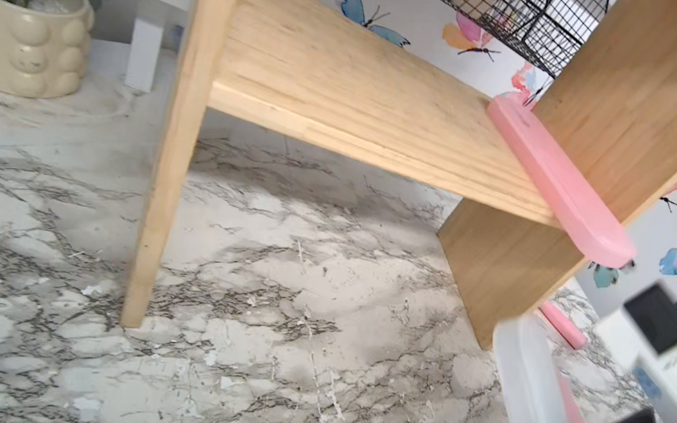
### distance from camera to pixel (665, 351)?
approximately 17.2 centimeters

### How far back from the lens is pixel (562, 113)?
approximately 45.1 centimeters

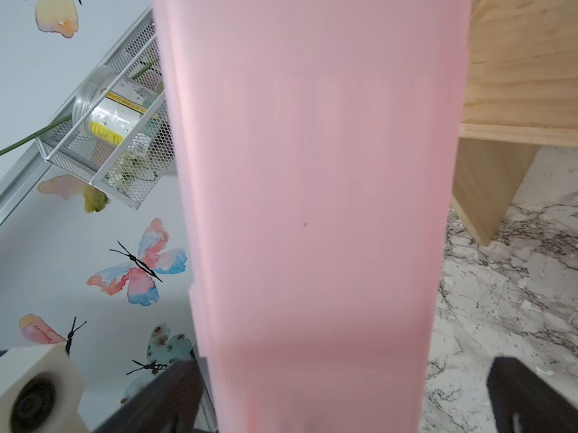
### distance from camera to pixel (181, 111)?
approximately 7.5 centimeters

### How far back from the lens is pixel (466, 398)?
approximately 29.8 centimeters

